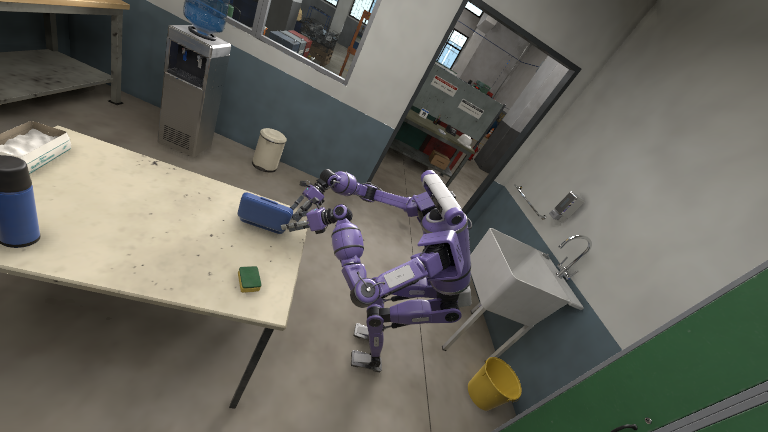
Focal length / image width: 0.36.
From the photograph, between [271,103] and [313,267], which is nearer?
[313,267]

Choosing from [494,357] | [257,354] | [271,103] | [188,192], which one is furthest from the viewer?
[271,103]

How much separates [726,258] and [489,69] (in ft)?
49.243

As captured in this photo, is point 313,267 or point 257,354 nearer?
point 257,354

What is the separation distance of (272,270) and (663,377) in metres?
1.560

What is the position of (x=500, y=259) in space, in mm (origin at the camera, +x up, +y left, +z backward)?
(-298, -799, -2036)

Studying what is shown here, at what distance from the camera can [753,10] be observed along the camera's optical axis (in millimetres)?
1777

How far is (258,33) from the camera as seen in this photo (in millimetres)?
2665

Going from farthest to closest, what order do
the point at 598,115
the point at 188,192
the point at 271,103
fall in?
the point at 271,103 > the point at 598,115 > the point at 188,192

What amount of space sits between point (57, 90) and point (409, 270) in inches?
114.75

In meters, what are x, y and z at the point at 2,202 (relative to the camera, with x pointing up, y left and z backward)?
(0.034, 0.958, -0.745)

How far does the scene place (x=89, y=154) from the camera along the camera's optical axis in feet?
3.935

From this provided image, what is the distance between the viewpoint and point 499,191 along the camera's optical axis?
3458mm

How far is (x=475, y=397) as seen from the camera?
203.0cm

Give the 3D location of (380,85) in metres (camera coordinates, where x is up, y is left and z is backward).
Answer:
(1.259, 0.034, -2.863)

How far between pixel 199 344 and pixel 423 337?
149.5 cm

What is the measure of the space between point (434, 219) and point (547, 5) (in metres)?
2.406

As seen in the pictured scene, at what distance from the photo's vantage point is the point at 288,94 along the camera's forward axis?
291.9cm

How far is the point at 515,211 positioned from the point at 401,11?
215.4 cm

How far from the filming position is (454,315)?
5.205 feet

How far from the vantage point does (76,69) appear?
8.073 ft

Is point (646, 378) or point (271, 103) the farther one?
point (271, 103)

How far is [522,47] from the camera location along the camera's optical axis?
44.821 ft
